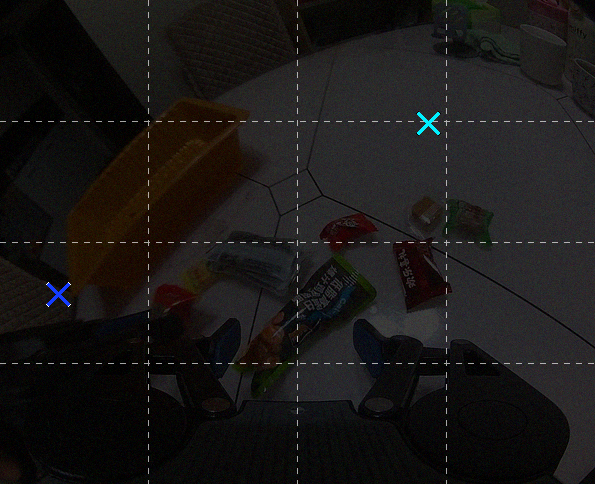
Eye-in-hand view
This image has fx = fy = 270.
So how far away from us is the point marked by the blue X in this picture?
68.8 centimeters.

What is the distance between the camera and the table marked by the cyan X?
The camera is 26.5 centimeters from the table marked by the cyan X.

